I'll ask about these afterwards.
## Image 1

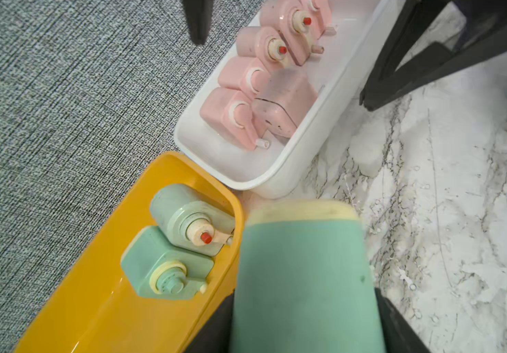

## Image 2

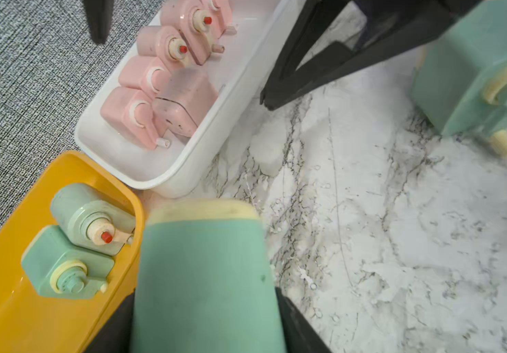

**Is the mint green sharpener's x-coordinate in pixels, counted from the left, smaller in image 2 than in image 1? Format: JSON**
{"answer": "yes"}

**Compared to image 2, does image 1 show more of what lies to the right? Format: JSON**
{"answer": "no"}

